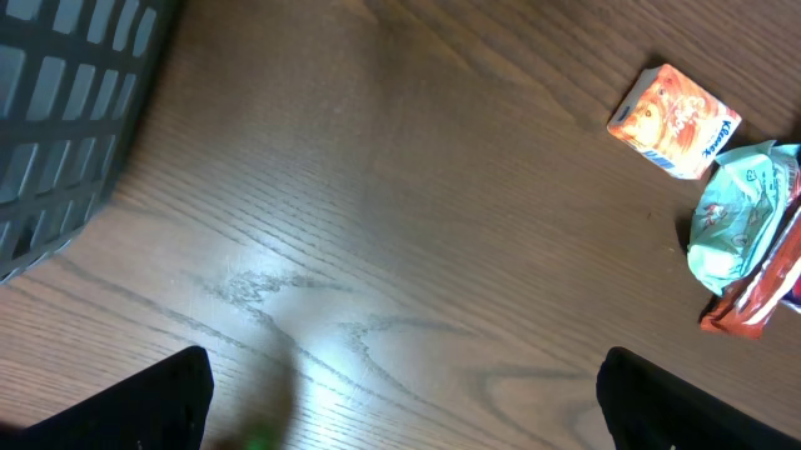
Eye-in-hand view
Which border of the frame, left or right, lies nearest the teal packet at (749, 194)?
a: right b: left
a
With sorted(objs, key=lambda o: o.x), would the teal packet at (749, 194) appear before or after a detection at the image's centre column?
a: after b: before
a
